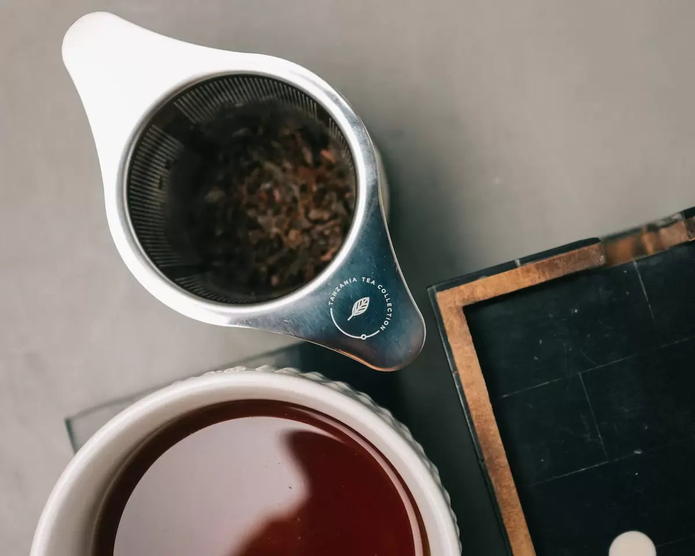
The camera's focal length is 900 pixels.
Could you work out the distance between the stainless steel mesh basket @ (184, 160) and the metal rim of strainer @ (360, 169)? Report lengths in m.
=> The stainless steel mesh basket @ (184, 160) and the metal rim of strainer @ (360, 169) are 0.055 metres apart.
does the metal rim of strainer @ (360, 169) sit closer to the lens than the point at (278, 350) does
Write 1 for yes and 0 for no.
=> 1
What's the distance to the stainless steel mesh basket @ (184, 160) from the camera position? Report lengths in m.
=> The estimated depth of the stainless steel mesh basket @ (184, 160) from the camera is 0.239 metres.
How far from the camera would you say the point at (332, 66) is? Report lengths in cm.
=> The distance between the lens and the point at (332, 66) is 26.7 centimetres.
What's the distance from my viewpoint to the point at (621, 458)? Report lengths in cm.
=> In this image, the depth of the point at (621, 458) is roughly 24.9 centimetres.
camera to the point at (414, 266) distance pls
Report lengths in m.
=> The range from the camera to the point at (414, 266) is 0.264 metres.
